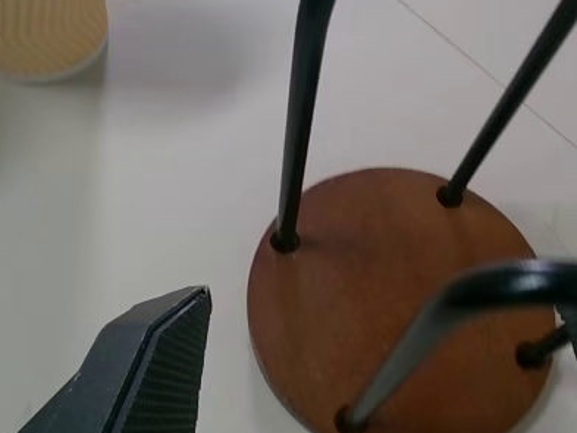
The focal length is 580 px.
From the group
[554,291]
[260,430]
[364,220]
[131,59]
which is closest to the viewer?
[554,291]

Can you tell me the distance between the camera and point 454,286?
0.252 feet

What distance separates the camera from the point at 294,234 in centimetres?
19.6

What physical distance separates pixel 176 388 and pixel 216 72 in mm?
189

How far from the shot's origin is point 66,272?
201 millimetres

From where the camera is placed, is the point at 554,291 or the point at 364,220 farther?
the point at 364,220

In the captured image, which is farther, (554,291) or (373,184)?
(373,184)

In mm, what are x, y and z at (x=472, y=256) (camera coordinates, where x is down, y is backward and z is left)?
(15, -210, -68)

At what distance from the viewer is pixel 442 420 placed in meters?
0.18

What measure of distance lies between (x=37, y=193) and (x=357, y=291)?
0.12 metres

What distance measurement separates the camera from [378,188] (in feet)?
0.72

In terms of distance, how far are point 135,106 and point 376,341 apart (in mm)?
133

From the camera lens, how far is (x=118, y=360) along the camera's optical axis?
0.235 feet

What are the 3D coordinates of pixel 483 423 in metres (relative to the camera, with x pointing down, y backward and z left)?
(0.067, -0.182, -0.063)

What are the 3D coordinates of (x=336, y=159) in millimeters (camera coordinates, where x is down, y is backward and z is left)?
(-23, -232, -19)

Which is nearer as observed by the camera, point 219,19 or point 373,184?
point 373,184

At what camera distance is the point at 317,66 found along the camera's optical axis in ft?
0.41

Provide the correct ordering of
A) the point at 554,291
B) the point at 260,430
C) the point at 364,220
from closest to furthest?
the point at 554,291 → the point at 260,430 → the point at 364,220

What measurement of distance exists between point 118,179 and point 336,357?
104 mm

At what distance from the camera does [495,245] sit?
0.699ft

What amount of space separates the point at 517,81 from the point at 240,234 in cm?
10.7

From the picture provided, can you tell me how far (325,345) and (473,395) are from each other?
52 millimetres

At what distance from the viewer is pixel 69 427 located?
0.206 ft
